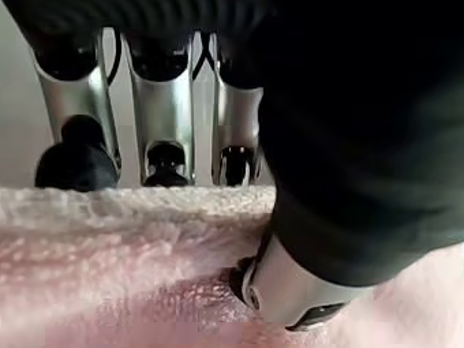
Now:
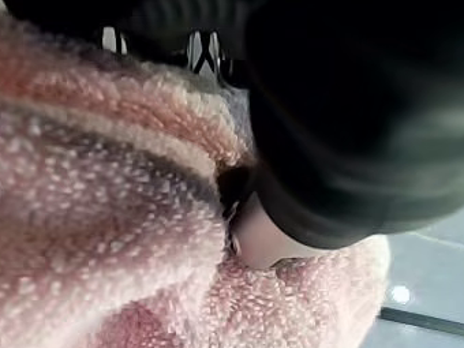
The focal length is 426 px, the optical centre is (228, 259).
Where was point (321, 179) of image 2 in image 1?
on the gripper
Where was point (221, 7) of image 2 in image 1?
on the gripper
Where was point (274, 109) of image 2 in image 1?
on the gripper
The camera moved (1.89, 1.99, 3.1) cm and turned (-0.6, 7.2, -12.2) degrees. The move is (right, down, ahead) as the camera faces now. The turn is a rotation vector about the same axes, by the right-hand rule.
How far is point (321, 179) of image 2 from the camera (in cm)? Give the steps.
Same point in image 1: it moves with the camera, so can't triangulate
Estimated depth ≈ 7.9 cm
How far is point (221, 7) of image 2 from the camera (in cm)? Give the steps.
Same point in image 1: it moves with the camera, so can't triangulate
Estimated depth ≈ 6.9 cm
